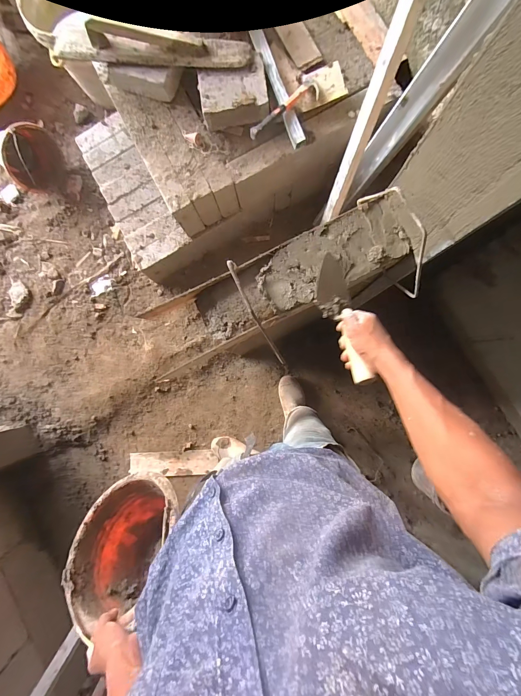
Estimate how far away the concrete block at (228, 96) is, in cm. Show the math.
Edge pixels: (253, 52), (266, 116)
Real span ≈ 20.1 cm
Span in pixels = √((266 - 253)² + (116 - 52)²) = 65 px
Focal length ≈ 320 px
Distance from the camera = focal length × real span / span in pixels = 320 × 20.1 / 65 = 99.0 cm
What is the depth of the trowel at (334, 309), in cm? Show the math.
Edge pixels: (325, 253), (364, 383)
Real span ≈ 26.9 cm
Span in pixels = √((364 - 325)² + (383 - 253)²) = 136 px
Distance from the camera = focal length × real span / span in pixels = 320 × 26.9 / 136 = 63.3 cm
